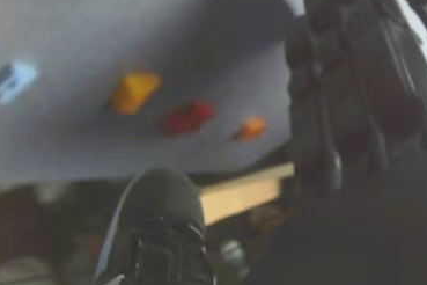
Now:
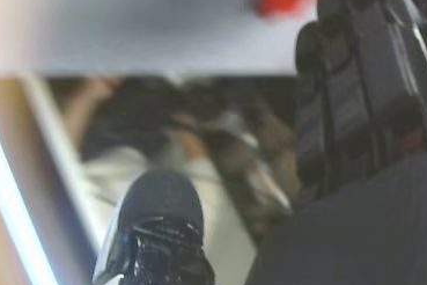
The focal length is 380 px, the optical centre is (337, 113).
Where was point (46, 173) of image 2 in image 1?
out of view
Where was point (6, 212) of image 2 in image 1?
out of view
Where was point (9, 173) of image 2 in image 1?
out of view
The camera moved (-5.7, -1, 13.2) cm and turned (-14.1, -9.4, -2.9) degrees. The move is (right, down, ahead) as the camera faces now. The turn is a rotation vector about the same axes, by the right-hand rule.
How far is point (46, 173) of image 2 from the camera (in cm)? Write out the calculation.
Match in image 1: out of view, so can't triangulate
Estimated depth: about 45.5 cm
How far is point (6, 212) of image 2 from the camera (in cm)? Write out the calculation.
Match in image 1: out of view, so can't triangulate
Estimated depth: about 40.3 cm
